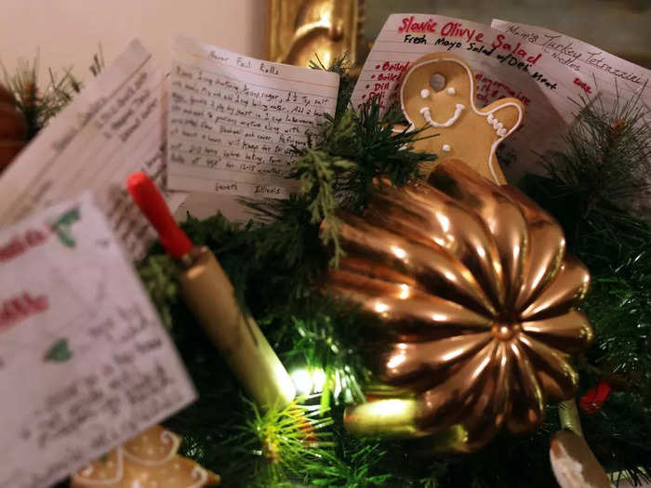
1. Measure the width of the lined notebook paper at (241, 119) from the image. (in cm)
12.3
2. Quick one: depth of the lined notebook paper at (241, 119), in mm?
552
